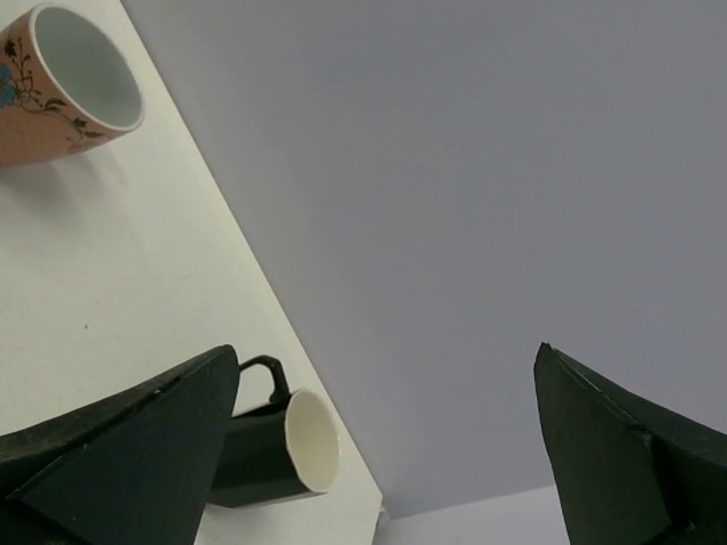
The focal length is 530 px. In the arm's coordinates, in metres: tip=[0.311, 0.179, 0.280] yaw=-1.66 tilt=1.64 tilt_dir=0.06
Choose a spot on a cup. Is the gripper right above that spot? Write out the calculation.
Cup: pixel (53, 91)
Spot straight below the gripper: left of the image
Error right in the image: about -0.093 m, ignoring height (the point only appears right of the landing spot because of the viewpoint)
Error up in the image: about 0.198 m
Image right, in the arm's axes = (cos(yaw), sin(yaw)) = (cos(-1.66), sin(-1.66)) = (-0.089, -0.996)
Image up, in the arm's axes = (-sin(yaw), cos(yaw)) = (0.996, -0.089)
Move = error right * image right + error up * image up = -0.093 * (-0.089, -0.996) + 0.198 * (0.996, -0.089) = (0.205, 0.075) m
New position = tip + move = (0.311, 0.179) + (0.205, 0.075) = (0.516, 0.254) m
Distance to move = sqrt(0.205^2 + 0.075^2) = 0.218 m
Lined up (within 0.02 m)? 0.218 >= 0.02, so no
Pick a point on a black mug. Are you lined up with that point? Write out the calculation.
Black mug: pixel (281, 445)
Spot straight below the gripper: left of the image
Error right in the image: about 0.164 m
Error up in the image: about 0.117 m
Image right, in the arm's axes = (cos(yaw), sin(yaw)) = (cos(-1.66), sin(-1.66)) = (-0.089, -0.996)
Image up, in the arm's axes = (-sin(yaw), cos(yaw)) = (0.996, -0.089)
Move = error right * image right + error up * image up = 0.164 * (-0.089, -0.996) + 0.117 * (0.996, -0.089) = (0.102, -0.174) m
New position = tip + move = (0.311, 0.179) + (0.102, -0.174) = (0.413, 0.005) m
Distance to move = sqrt(0.102^2 + (-0.174)^2) = 0.202 m
Lined up (within 0.02 m)? 0.202 >= 0.02, so no
